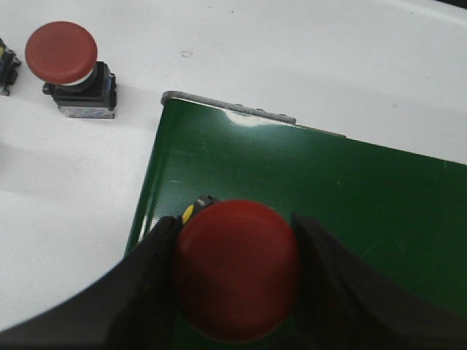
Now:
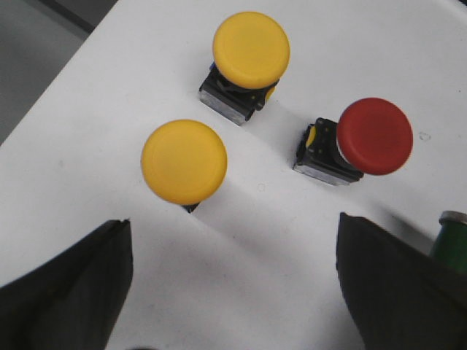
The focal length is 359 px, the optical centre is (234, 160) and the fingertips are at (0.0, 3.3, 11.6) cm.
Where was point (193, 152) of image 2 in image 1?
out of view
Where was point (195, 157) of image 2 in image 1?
out of view
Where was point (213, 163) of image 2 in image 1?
out of view
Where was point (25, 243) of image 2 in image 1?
out of view
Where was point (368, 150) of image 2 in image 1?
[51, 63]
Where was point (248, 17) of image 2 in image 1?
out of view
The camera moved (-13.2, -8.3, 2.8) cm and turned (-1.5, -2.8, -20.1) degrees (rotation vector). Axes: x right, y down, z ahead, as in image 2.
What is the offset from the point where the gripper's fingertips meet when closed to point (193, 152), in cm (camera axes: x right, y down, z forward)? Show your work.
In image 1: out of view, so can't triangulate
Depth by eye ~ 16.0 cm
Right of the camera = (x - centre x) * depth / focal length = (193 - 234) * 16.0 / 359 = -1.8 cm
Down from the camera = (y - centre y) * depth / focal length = (152 - 160) * 16.0 / 359 = -0.4 cm
From the fingertips = (right, down, depth) - fingertips = (-1.8, -0.4, 16.0) - (0.0, 3.3, 11.6) = (-1.8, -3.7, 4.4) cm
If I closed now, would that point be between the fingertips? no
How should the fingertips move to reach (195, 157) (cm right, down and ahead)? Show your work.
In image 1: out of view, so can't triangulate
Depth by eye ~ 16.0 cm
Right of the camera = (x - centre x) * depth / focal length = (195 - 234) * 16.0 / 359 = -1.7 cm
Down from the camera = (y - centre y) * depth / focal length = (157 - 160) * 16.0 / 359 = -0.1 cm
From the fingertips = (right, down, depth) - fingertips = (-1.7, -0.1, 16.0) - (0.0, 3.3, 11.6) = (-1.7, -3.4, 4.4) cm
If I closed now, would that point be between the fingertips? no
